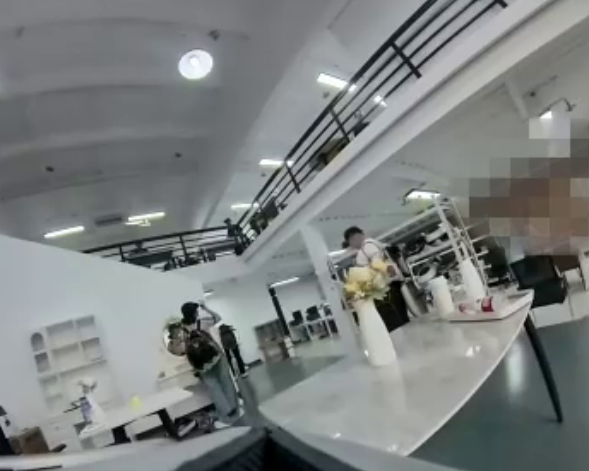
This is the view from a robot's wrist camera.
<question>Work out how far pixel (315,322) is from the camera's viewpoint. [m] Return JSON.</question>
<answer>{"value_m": 8.7}</answer>
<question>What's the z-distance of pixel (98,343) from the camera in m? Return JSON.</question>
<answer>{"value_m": 2.7}</answer>
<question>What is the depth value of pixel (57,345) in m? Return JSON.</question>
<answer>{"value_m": 2.4}</answer>
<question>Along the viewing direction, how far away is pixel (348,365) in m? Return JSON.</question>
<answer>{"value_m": 0.9}</answer>
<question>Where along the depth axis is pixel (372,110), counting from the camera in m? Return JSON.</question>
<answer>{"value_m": 3.6}</answer>
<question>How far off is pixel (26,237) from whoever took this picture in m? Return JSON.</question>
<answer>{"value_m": 5.8}</answer>
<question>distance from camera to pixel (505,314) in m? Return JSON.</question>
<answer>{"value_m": 0.8}</answer>
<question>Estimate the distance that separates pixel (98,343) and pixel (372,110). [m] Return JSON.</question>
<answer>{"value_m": 5.0}</answer>
